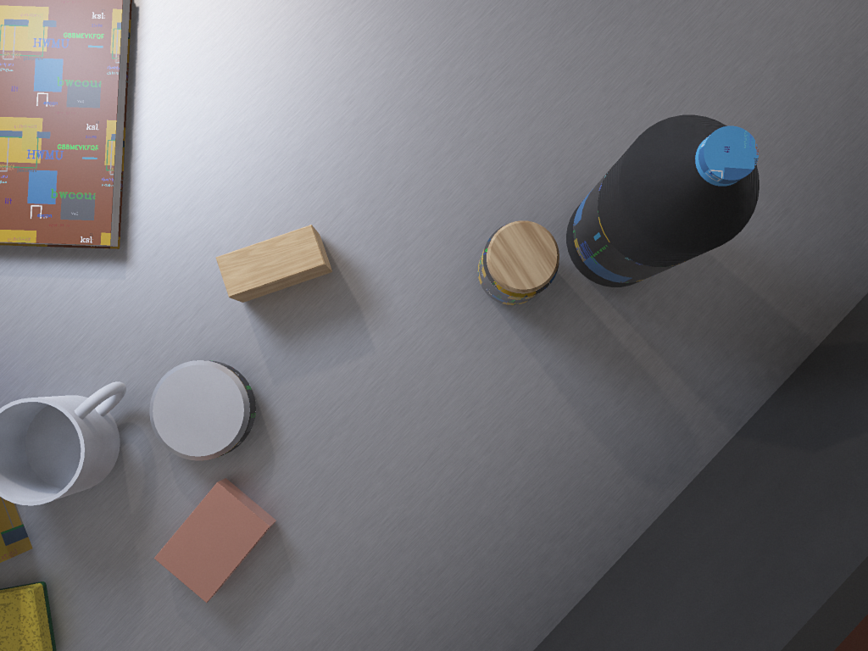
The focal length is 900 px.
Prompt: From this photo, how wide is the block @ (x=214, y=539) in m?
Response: My estimate is 0.058 metres.

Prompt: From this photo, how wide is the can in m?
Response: My estimate is 0.088 metres.

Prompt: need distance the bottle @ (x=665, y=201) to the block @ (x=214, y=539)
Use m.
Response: approx 0.465 metres

